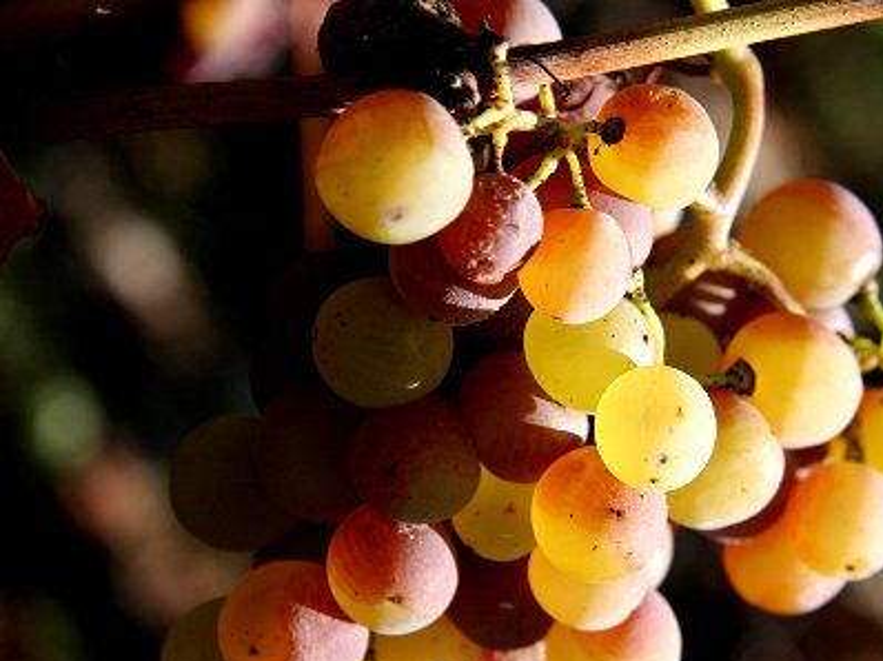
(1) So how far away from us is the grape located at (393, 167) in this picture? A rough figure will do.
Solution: 21 centimeters
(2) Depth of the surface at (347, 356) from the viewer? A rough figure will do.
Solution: 25 centimeters
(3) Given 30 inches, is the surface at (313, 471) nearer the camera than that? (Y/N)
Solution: Y
